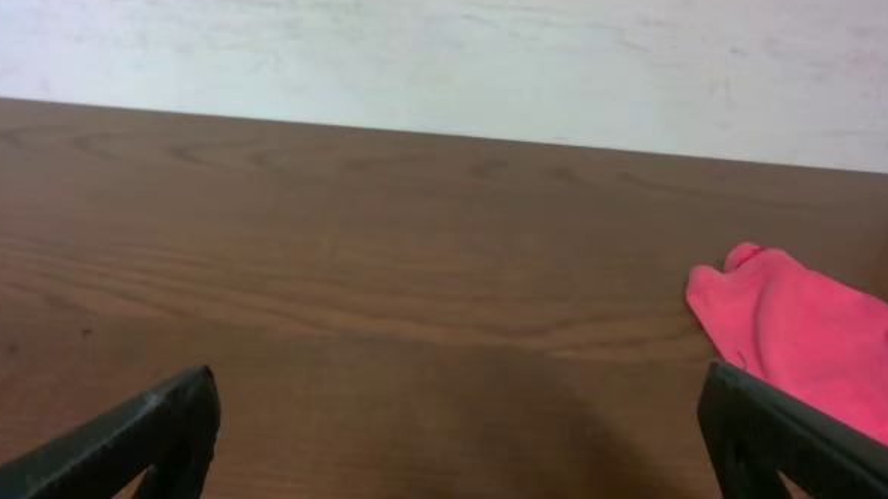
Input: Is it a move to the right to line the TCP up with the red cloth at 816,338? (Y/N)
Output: Y.
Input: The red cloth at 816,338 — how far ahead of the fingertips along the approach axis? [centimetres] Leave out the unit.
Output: 19.9
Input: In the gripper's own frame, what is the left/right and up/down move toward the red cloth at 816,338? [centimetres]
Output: right by 24.5, down by 13.6
